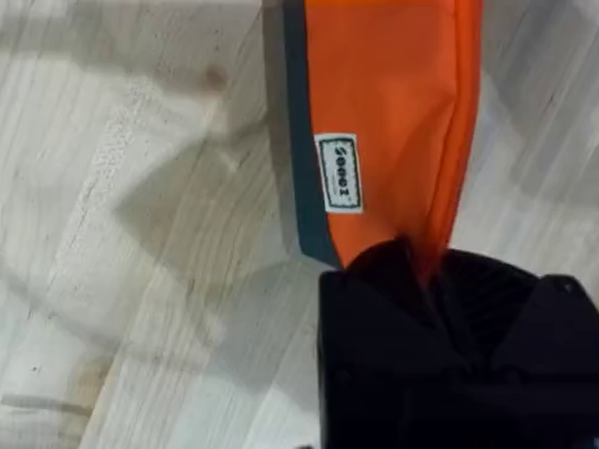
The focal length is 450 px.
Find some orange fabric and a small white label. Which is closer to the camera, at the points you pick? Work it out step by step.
Orange fabric: at (393, 56), depth ≈ 16.8 cm
Small white label: at (337, 154), depth ≈ 20.4 cm
Comparison: 16.8 < 20.4
Answer: orange fabric
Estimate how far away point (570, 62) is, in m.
0.283
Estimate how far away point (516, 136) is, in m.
0.285
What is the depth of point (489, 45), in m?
0.267
